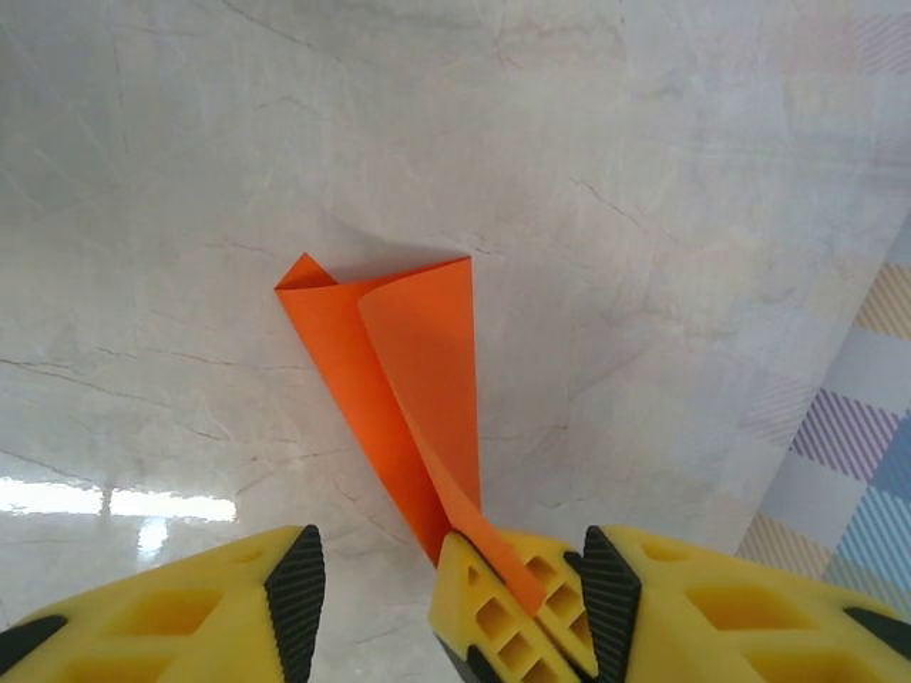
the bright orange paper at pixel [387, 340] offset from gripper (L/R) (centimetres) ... left 2.1
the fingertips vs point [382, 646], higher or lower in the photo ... higher
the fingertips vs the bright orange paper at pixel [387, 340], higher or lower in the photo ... lower
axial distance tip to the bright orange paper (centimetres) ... 10.7
